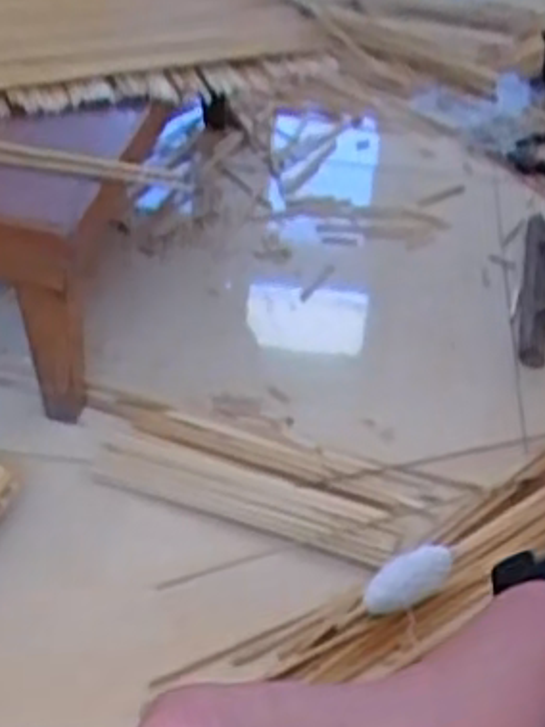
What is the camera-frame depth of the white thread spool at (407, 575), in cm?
92.4
